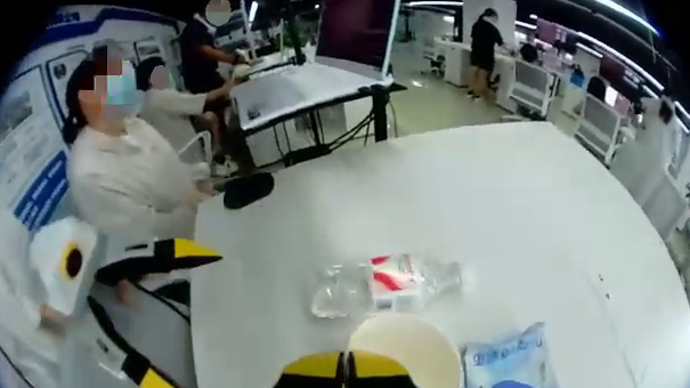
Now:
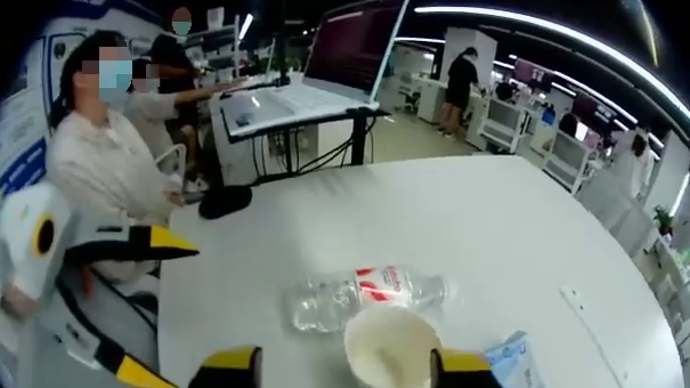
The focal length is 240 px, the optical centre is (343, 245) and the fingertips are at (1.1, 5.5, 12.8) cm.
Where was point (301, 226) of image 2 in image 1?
[323, 210]
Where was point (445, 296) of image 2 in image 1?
[462, 283]
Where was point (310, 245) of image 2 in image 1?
[332, 230]
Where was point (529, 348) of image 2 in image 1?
[546, 341]
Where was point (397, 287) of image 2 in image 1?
[411, 276]
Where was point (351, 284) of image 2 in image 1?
[368, 271]
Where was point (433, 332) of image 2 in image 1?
[439, 333]
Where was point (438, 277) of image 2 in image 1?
[455, 264]
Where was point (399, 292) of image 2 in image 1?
[413, 281]
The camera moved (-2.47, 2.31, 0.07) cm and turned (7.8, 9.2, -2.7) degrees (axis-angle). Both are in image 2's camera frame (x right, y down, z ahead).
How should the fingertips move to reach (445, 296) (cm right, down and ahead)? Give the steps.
Same point in image 1: (462, 283)
Lens distortion: too large to triangulate
Depth ≈ 23.7 cm
Right of the camera ≈ 11.0 cm
Down from the camera ≈ 5.5 cm
Offset = (right, down, depth) - fingertips = (11.0, 5.5, 23.7) - (1.1, 5.5, 12.8) = (9.9, 0.0, 10.9) cm
Between the fingers? no
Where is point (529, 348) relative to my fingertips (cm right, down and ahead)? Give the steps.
Same point in image 1: (546, 341)
Lens distortion: too large to triangulate
Depth ≈ 20.5 cm
Right of the camera ≈ 22.7 cm
Down from the camera ≈ 12.6 cm
Offset = (right, down, depth) - fingertips = (22.7, 12.6, 20.5) - (1.1, 5.5, 12.8) = (21.6, 7.1, 7.7) cm
Between the fingers? no
